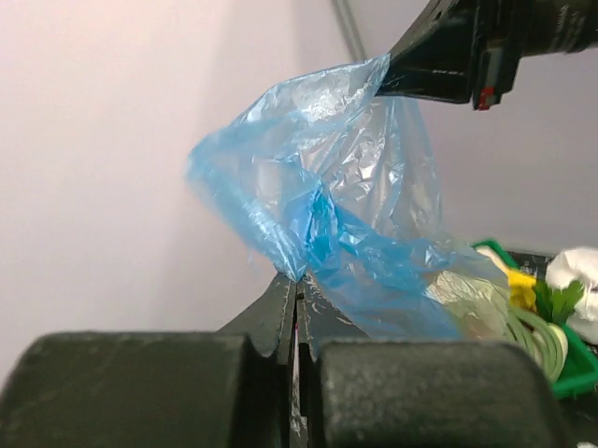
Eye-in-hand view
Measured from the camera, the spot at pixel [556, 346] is 59 centimetres away.
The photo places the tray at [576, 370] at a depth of 60 centimetres.
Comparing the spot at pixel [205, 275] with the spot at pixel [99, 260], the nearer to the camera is the spot at pixel [99, 260].
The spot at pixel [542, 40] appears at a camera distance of 22 centimetres.
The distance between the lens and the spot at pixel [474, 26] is 22 centimetres.
